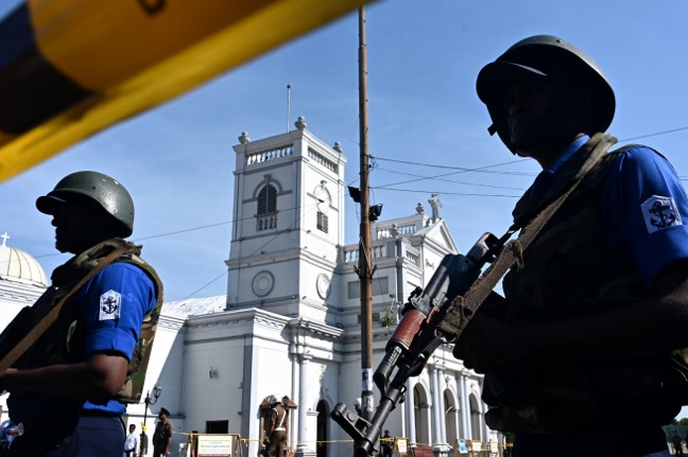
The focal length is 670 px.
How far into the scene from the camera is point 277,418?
64.6ft

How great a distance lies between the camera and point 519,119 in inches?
89.3

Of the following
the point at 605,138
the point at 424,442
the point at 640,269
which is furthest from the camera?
the point at 424,442

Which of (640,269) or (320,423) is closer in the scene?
(640,269)

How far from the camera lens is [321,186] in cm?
4208

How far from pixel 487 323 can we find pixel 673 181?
2.21ft

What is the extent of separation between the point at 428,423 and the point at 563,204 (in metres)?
40.4

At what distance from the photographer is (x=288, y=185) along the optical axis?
40493 millimetres

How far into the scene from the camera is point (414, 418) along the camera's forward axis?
40144 mm

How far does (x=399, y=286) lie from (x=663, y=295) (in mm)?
41812

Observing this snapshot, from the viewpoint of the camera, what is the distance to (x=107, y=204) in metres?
3.21

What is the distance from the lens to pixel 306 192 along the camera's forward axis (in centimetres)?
4035

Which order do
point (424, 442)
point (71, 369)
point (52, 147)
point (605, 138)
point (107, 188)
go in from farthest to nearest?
1. point (424, 442)
2. point (107, 188)
3. point (71, 369)
4. point (605, 138)
5. point (52, 147)

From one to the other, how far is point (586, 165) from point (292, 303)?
3754cm

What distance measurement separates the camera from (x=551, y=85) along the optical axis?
2.24 meters

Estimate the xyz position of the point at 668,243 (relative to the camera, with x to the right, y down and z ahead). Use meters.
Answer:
(0.84, 0.04, 1.69)

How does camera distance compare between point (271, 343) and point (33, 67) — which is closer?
point (33, 67)

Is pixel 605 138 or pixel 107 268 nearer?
pixel 605 138

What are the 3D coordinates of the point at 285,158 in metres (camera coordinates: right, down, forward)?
(-3.52, -4.26, 40.90)

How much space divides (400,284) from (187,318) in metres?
15.0

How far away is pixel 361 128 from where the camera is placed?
20.4 metres

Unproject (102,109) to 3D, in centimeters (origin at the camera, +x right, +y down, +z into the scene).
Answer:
(-33, -17, 95)

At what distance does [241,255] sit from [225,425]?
12659mm
